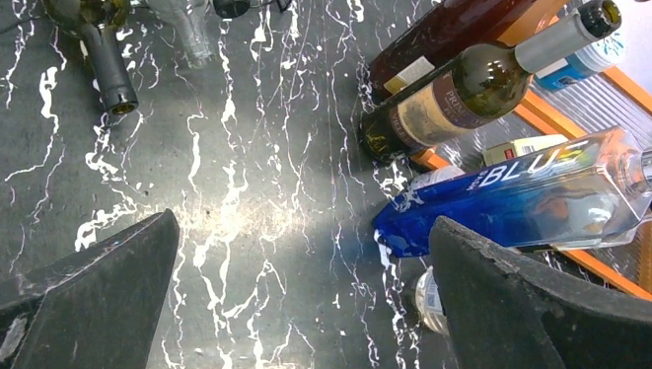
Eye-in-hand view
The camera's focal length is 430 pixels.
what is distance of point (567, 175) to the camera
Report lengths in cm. 30.9
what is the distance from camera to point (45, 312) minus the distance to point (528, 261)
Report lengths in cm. -2.8
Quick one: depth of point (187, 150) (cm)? 44.2
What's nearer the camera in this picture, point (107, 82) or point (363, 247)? point (107, 82)
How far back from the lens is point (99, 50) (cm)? 36.2
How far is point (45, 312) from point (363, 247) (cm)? 45.0
